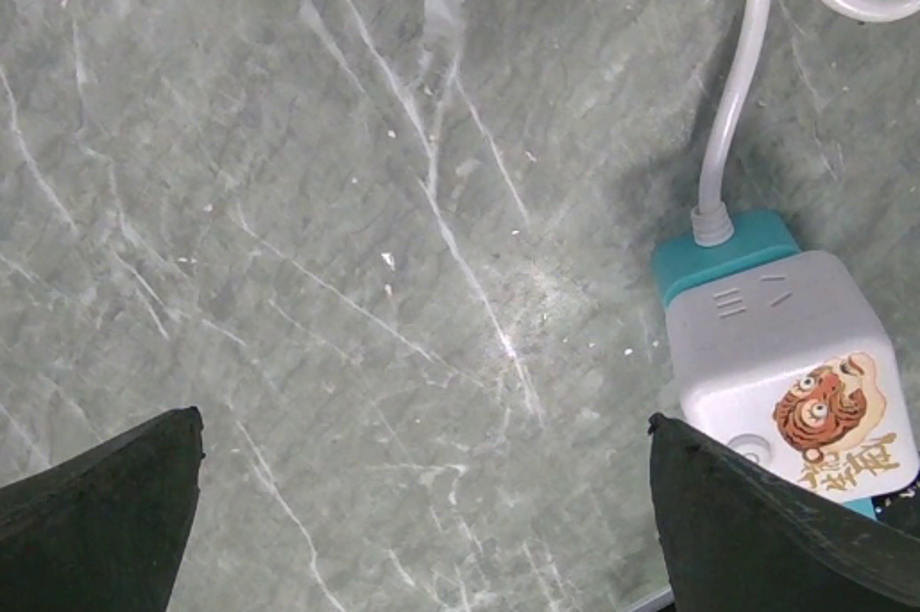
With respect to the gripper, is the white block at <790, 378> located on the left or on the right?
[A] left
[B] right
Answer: B
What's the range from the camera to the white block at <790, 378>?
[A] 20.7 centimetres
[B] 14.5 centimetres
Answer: A
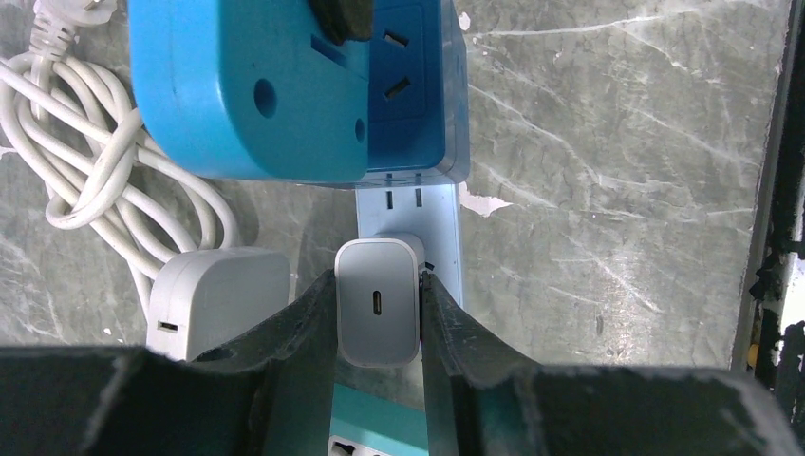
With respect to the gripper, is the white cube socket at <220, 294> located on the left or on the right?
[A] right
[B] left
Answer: B
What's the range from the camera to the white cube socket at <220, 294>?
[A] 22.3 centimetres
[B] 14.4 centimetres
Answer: B
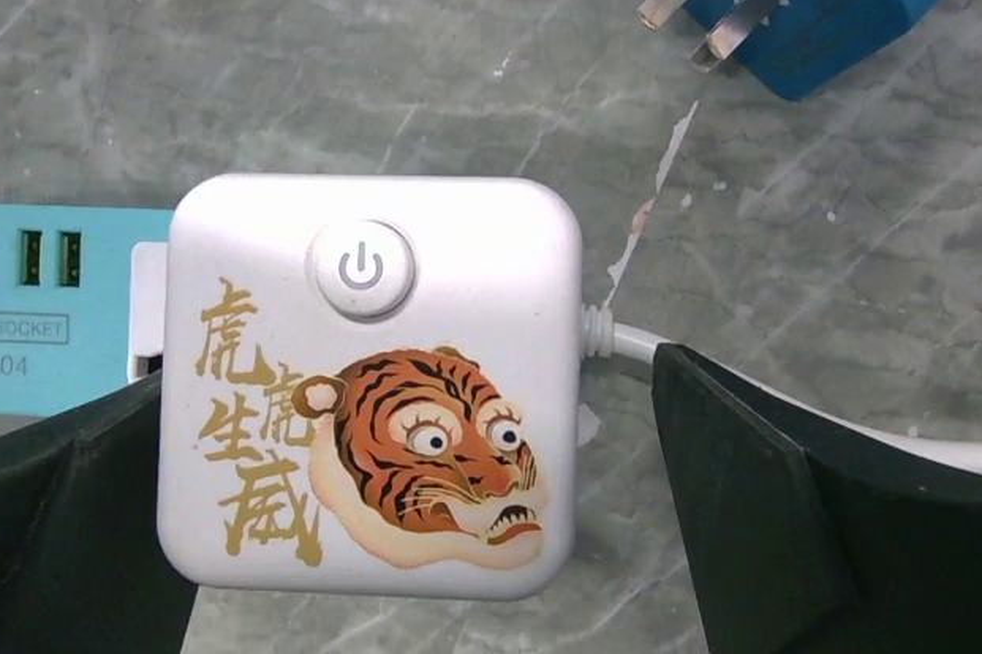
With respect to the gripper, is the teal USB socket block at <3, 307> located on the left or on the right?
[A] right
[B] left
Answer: B
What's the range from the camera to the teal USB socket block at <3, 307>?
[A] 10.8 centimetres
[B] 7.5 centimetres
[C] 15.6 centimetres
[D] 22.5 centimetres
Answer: C
